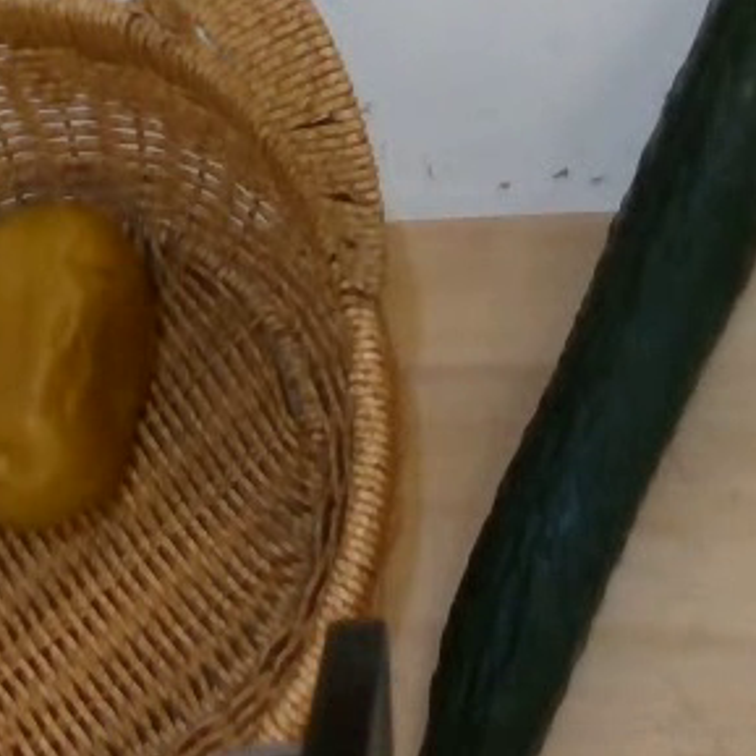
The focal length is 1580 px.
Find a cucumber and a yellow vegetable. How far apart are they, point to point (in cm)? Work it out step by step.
Cucumber: pixel (746, 95), depth ≈ 40.9 cm
Yellow vegetable: pixel (32, 349), depth ≈ 42.9 cm
Difference in the image plane ≈ 20.0 cm
Depth difference = 42.9 − 40.9 = 2.0 cm
Distance = √(difference in the image plane² + depth difference²) = √(20.0² + 2.0²) = 20.1 cm
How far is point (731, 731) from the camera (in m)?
0.407
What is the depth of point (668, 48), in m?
0.478
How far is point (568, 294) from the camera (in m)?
0.450
